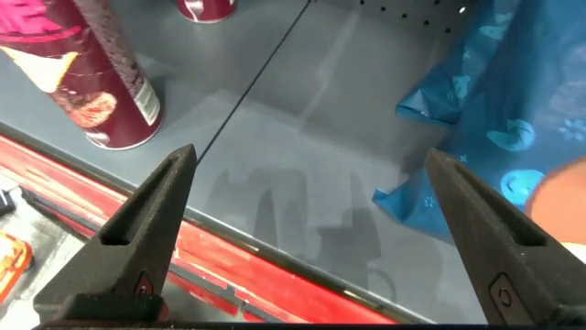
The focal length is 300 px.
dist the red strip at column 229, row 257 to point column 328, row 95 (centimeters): 18
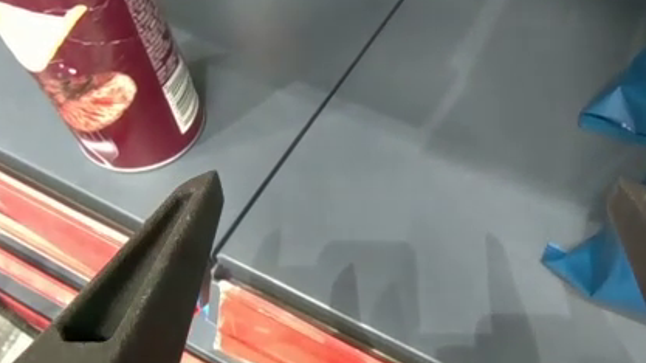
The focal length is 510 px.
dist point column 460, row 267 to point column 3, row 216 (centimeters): 26
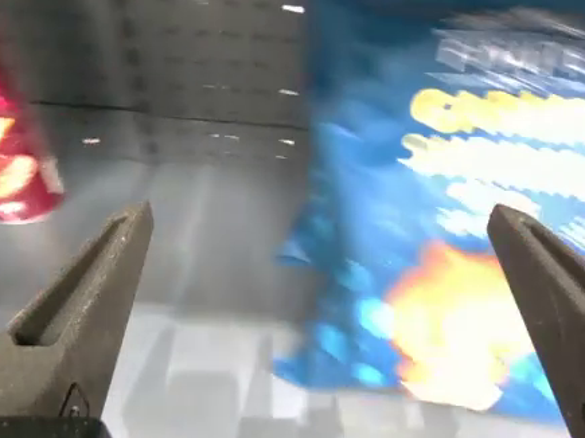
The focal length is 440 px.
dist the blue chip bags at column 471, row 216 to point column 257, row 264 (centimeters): 20
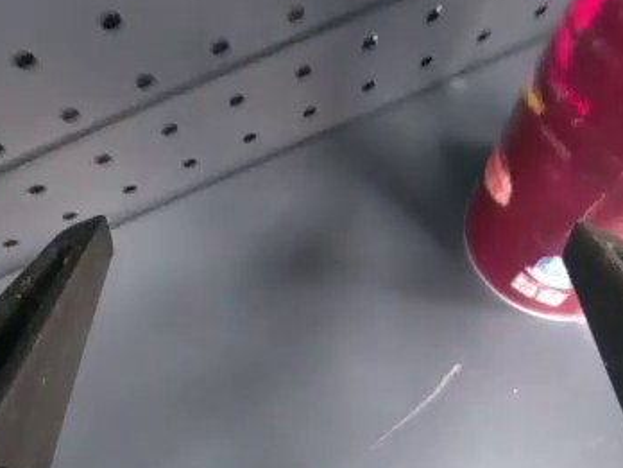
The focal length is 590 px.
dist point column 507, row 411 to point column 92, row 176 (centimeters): 15
